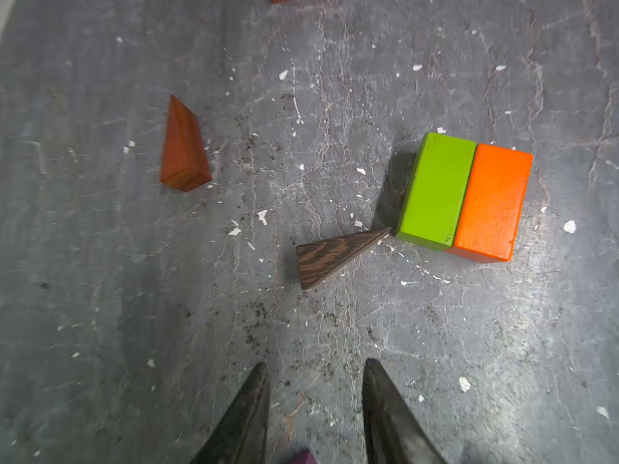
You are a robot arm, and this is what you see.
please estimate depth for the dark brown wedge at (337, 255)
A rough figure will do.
Approximately 16 cm.
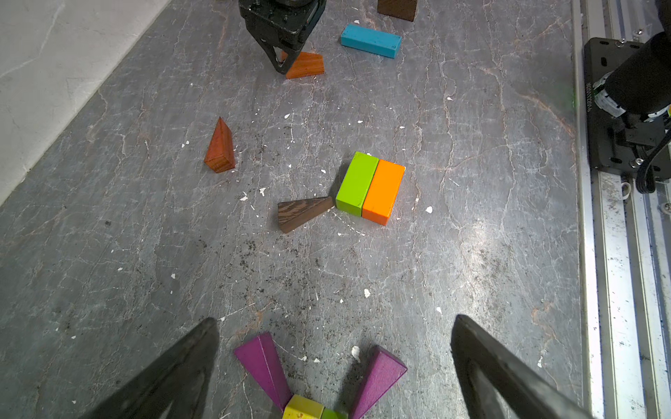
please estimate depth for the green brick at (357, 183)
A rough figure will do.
Approximately 26 cm.
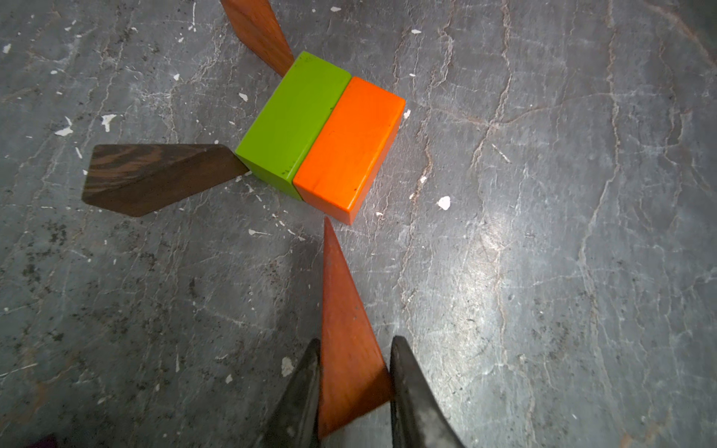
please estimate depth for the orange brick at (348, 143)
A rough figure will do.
Approximately 12 cm.
